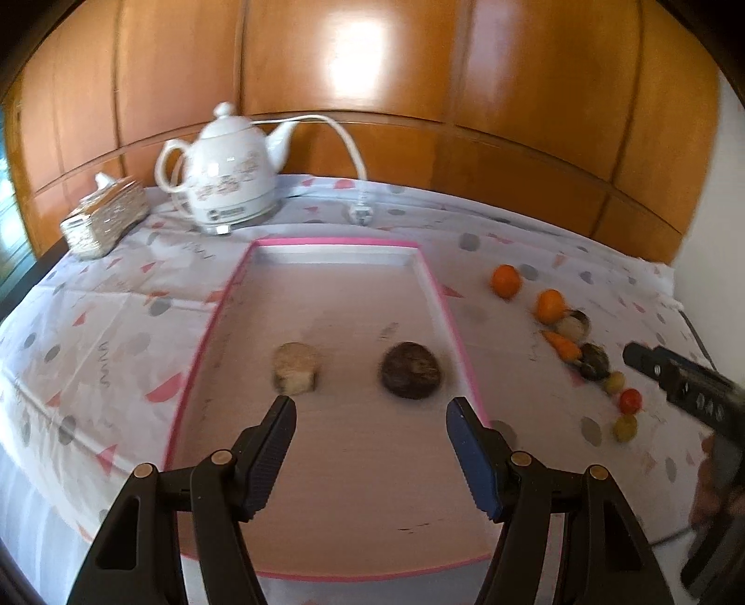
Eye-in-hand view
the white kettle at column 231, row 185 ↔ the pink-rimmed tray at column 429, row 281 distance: 291 millimeters
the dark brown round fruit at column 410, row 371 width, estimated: 44 millimeters
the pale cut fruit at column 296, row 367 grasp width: 31 millimeters
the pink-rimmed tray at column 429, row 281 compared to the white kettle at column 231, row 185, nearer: the pink-rimmed tray
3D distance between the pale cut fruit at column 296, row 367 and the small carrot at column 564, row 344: 255 millimeters
